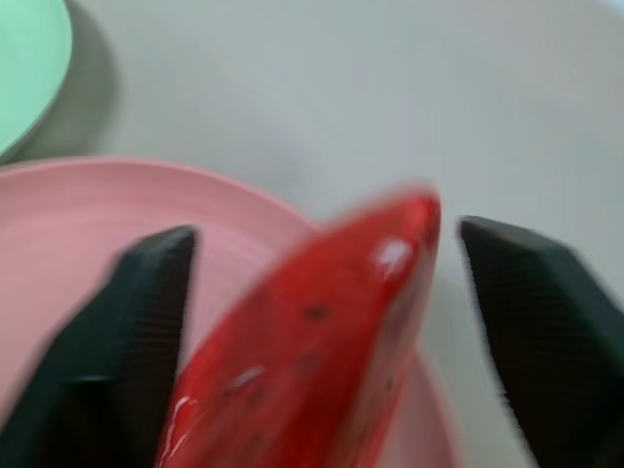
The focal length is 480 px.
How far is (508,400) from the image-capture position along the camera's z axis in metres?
0.083

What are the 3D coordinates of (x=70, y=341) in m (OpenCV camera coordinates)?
(-0.033, 0.015, 0.062)

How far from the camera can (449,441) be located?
5.69 inches

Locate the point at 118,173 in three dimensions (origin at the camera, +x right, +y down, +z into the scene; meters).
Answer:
(-0.069, -0.022, 0.165)

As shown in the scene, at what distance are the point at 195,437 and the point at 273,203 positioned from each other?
8.9 cm

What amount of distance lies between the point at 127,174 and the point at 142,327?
0.114 m

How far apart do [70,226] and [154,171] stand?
3.5 centimetres

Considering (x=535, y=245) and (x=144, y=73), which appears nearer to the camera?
(x=535, y=245)

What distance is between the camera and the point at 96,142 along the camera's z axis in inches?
7.59

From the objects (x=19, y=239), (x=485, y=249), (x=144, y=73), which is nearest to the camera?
(x=485, y=249)

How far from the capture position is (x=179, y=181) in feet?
0.567

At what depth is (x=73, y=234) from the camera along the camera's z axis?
6.35 inches

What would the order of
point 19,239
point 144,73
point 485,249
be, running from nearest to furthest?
point 485,249, point 19,239, point 144,73

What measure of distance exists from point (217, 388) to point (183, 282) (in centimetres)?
5.5

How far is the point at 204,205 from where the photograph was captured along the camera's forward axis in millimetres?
178

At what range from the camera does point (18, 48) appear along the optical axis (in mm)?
201

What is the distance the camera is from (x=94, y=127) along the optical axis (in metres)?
0.196

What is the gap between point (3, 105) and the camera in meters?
0.184

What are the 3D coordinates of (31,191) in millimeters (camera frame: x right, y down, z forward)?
(-95, -14, 153)

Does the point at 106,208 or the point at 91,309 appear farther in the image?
the point at 106,208

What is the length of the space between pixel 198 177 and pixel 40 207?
0.182 ft

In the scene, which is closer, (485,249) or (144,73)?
(485,249)

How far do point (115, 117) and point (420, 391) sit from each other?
0.544 feet
